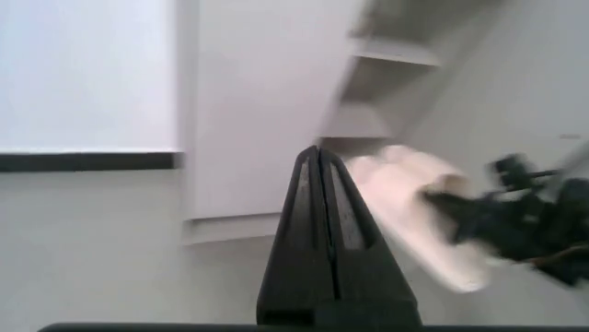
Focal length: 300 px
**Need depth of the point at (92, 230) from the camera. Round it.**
71 centimeters.

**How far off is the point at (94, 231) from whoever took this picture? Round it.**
71 centimeters.

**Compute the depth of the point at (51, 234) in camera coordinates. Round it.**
68 centimeters.

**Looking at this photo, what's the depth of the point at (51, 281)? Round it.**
62 centimeters.

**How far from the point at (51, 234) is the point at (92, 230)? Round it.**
8 centimeters.

